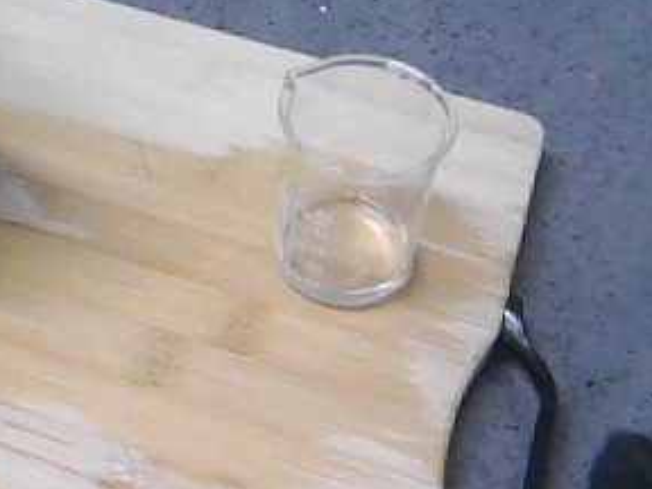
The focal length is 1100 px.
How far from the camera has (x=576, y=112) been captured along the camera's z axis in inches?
17.07

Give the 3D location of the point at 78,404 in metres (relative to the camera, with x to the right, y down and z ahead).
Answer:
(-0.068, 0.044, 0.300)

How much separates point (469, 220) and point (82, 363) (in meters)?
0.134

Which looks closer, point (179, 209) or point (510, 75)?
point (179, 209)

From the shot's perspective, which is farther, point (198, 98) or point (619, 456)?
point (198, 98)

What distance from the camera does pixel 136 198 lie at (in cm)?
35.2

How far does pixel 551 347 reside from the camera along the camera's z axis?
0.356m

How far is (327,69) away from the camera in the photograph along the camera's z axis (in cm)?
31.5

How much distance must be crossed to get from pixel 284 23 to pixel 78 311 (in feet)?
0.584

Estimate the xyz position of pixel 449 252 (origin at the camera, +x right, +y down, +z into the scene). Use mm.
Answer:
(39, 2, 353)

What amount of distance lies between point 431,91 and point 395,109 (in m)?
0.011

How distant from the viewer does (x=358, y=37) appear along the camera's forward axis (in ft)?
1.471

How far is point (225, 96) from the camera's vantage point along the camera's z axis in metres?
0.390

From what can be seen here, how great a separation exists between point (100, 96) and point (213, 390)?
12.7 cm

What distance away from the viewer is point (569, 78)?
1.470 feet

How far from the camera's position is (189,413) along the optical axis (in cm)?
30.2

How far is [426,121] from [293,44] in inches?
5.71

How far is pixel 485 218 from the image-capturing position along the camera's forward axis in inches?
14.39

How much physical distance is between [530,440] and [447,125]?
98mm

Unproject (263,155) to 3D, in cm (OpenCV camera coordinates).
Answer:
(-2.1, -3.0, 37.3)

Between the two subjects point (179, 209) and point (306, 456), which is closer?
point (306, 456)

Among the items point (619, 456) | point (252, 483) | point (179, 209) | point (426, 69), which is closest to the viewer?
point (619, 456)

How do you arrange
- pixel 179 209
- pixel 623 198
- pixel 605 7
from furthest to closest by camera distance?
pixel 605 7, pixel 623 198, pixel 179 209
